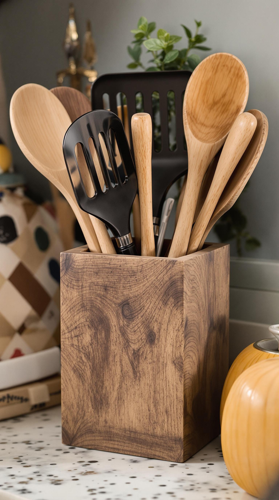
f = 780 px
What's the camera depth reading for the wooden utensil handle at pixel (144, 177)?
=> 64.5 centimetres.
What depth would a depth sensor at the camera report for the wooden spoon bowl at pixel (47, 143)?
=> 69.0 centimetres.
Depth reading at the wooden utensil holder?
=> 63.2 centimetres.
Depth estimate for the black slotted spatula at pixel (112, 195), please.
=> 64.1 centimetres.
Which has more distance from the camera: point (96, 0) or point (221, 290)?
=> Point (96, 0).
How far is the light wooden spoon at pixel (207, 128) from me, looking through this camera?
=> 67.6 centimetres.
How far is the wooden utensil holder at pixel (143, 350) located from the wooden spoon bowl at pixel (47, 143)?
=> 20.2 centimetres.
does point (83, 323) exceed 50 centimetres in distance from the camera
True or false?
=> True.
